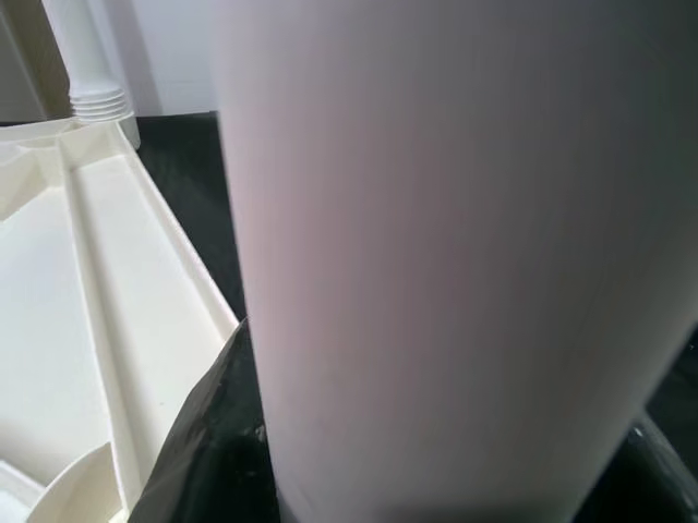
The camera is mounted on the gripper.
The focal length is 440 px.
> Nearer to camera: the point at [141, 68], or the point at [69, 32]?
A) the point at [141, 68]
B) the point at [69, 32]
B
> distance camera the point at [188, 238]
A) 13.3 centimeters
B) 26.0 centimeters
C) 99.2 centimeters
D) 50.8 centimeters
B
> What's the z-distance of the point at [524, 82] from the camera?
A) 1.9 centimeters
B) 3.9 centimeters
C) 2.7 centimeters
B
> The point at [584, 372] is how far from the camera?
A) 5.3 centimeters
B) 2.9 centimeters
A
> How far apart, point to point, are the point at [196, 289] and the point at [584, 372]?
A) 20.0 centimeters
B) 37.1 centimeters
A
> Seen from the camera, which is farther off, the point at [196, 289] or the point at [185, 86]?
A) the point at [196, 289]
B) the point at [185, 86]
B
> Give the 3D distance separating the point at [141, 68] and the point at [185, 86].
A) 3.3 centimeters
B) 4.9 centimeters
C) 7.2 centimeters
B
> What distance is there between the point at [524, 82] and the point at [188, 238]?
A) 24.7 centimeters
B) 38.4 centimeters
A
